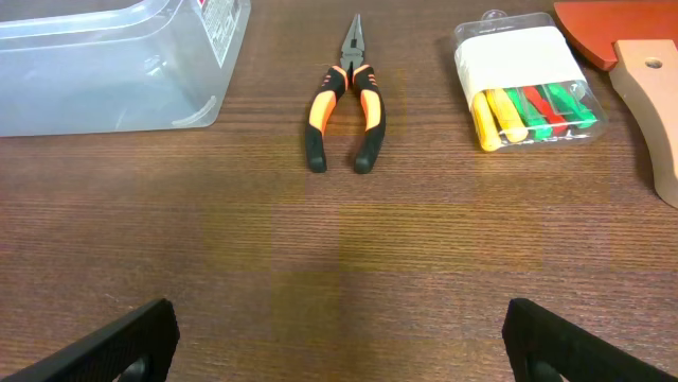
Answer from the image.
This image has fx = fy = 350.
Operator: If a person described the pliers at pixel (354, 74) as being to the left of the wooden handle at pixel (643, 74) here, did they get it right?
Robot: yes
Operator: Suppose a toss meant for the pliers at pixel (354, 74) hit the wooden-handled orange scraper at pixel (622, 32) instead. Did it go wide to the right or left of the target, as seen by the camera?
Robot: right
Operator: Which side should I shove the wooden-handled orange scraper at pixel (622, 32) from, right or left, so it slides out of the frame across the more distant side edge?
Robot: right
